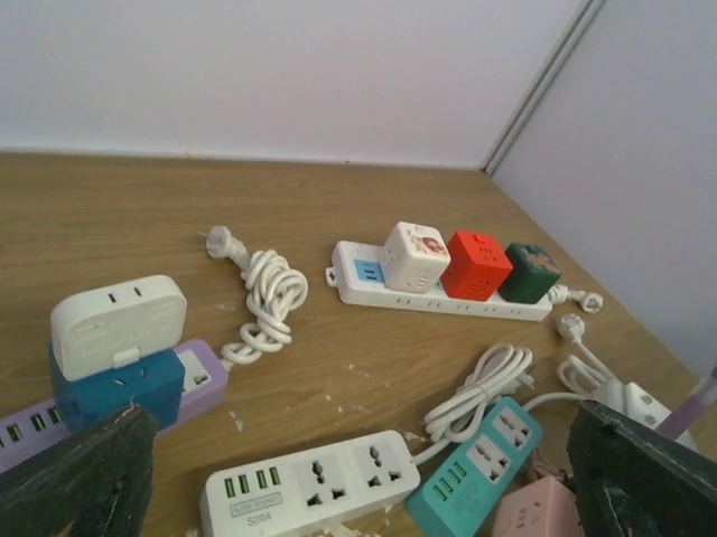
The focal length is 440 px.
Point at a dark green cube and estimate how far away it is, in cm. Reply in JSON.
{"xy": [533, 274], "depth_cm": 52.7}
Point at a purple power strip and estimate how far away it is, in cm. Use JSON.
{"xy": [36, 427], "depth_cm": 27.1}
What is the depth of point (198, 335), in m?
0.399
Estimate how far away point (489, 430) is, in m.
0.401
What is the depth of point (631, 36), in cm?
72.8
